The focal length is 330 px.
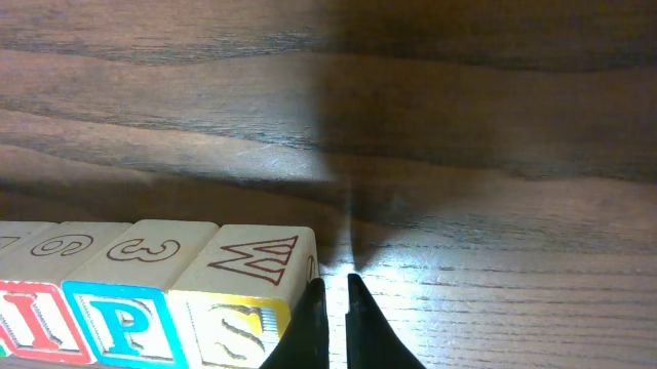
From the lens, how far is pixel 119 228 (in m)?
0.108

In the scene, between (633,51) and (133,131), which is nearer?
(633,51)

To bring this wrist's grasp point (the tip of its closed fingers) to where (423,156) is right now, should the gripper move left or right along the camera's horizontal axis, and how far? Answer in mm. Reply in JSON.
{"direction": "right", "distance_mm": 26}

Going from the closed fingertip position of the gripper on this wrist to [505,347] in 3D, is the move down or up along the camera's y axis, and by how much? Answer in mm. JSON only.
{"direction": "down", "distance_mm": 19}

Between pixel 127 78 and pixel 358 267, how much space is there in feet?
0.280

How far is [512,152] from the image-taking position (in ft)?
0.269

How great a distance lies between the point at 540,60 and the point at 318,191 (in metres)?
0.062

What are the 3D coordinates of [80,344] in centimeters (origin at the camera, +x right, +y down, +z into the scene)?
(-6.8, 4.5, 9.2)

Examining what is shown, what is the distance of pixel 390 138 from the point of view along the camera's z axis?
86mm

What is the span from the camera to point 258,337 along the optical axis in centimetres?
8.1

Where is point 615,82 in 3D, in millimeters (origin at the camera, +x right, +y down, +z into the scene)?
(64, -22, 72)

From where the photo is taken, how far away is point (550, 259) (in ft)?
0.301

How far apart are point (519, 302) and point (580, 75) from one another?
0.065m

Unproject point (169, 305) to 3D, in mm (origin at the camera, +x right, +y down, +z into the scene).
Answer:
(-38, 30, 81)

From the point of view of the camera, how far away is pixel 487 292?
0.326 ft

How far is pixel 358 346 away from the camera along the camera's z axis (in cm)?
6.2

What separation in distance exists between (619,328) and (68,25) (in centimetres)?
17.6

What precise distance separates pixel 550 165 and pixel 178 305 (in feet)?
0.320

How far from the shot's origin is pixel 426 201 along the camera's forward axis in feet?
0.298

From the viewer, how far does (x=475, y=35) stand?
7.3 centimetres

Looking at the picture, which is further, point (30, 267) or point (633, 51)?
point (30, 267)

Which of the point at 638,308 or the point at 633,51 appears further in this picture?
the point at 638,308

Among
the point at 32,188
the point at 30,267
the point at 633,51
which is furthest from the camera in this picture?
the point at 32,188

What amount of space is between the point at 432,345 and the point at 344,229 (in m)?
0.053

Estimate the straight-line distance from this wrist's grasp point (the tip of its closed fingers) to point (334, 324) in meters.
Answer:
0.024

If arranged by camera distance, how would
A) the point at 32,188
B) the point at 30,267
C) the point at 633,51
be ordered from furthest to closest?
1. the point at 32,188
2. the point at 30,267
3. the point at 633,51

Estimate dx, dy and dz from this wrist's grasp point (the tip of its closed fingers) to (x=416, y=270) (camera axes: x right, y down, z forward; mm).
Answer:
(28, -9, 5)
